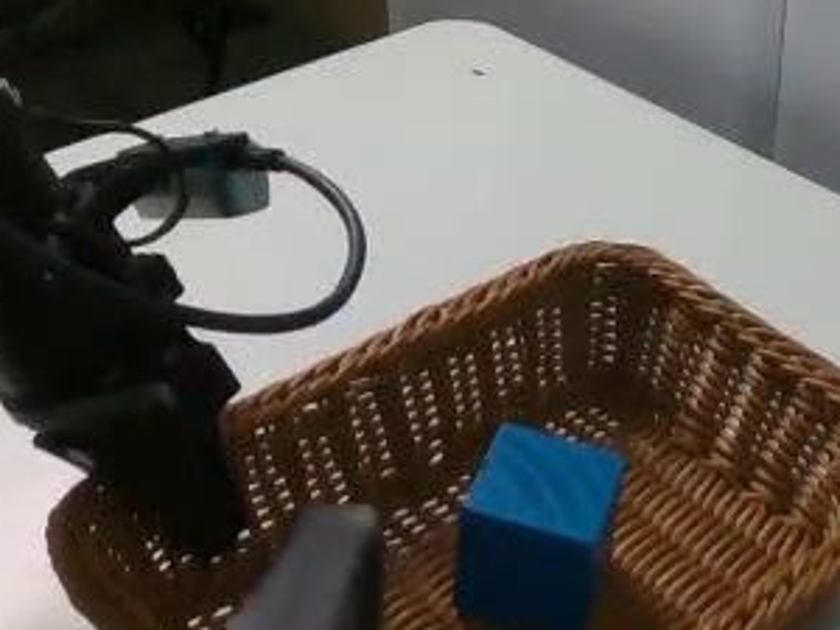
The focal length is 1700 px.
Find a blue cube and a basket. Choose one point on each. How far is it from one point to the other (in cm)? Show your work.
Blue cube: pixel (536, 522), depth ≈ 60.9 cm
Basket: pixel (788, 418), depth ≈ 68.7 cm
Offset across the image ≈ 10.8 cm
Depth offset = 68.7 − 60.9 = 7.8 cm
Total distance = √(offset across the image² + depth offset²) = √(10.8² + 7.8²) = 13.3 cm
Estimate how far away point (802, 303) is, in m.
0.849
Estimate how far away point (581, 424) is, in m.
0.748
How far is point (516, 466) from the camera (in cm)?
63.8
